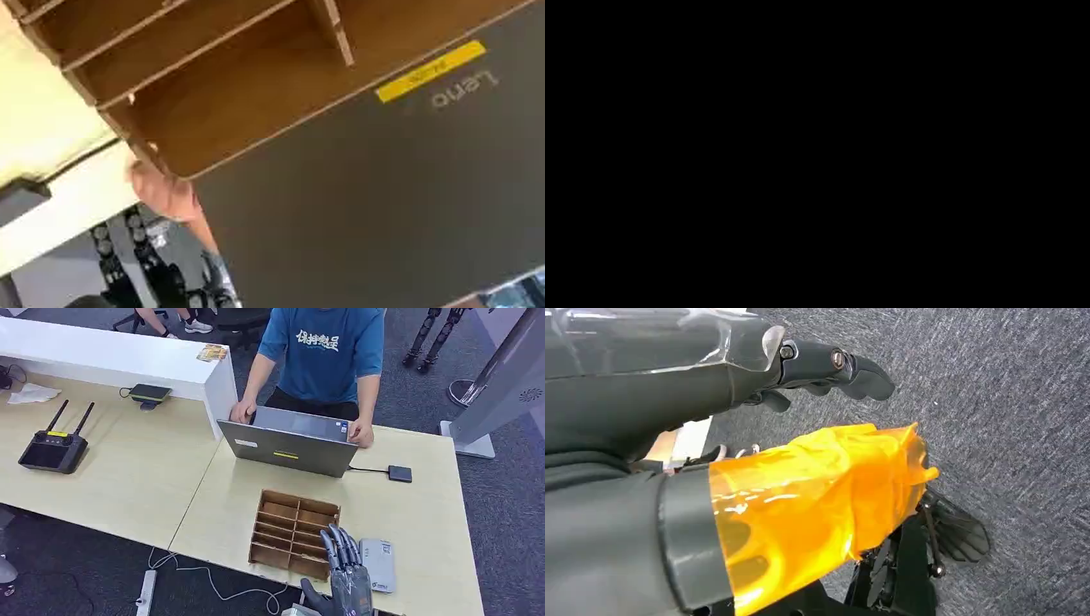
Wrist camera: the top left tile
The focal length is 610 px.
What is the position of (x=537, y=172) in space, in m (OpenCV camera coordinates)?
(0.153, 0.011, 0.380)

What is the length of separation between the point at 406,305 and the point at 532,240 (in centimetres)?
7.8

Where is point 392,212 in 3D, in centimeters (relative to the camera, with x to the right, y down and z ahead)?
(7.2, 3.7, 38.7)

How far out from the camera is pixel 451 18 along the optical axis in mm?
286

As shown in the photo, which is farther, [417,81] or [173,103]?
[417,81]

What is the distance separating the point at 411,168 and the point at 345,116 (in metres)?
0.059

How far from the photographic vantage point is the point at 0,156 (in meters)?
0.470

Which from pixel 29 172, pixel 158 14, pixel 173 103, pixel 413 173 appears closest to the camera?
pixel 158 14

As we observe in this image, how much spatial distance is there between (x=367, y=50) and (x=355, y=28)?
0.013 m

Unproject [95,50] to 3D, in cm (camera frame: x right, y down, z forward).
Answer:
(-6.7, -3.9, 22.3)

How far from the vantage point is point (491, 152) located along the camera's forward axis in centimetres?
39.2

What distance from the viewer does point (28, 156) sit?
0.494m

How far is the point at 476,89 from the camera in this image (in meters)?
0.413

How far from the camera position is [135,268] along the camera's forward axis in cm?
255.5

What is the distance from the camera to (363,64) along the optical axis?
0.938 feet

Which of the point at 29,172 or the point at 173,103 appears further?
the point at 29,172

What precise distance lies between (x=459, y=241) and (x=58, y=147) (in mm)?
331

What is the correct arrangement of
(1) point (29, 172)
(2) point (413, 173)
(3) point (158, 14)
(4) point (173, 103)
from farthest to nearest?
(1) point (29, 172)
(2) point (413, 173)
(4) point (173, 103)
(3) point (158, 14)

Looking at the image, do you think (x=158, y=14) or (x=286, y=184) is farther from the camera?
(x=286, y=184)

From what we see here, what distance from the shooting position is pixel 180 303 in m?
2.375

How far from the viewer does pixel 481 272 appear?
0.359 metres

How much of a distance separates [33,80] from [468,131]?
0.288m

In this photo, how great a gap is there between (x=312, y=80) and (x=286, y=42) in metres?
0.024
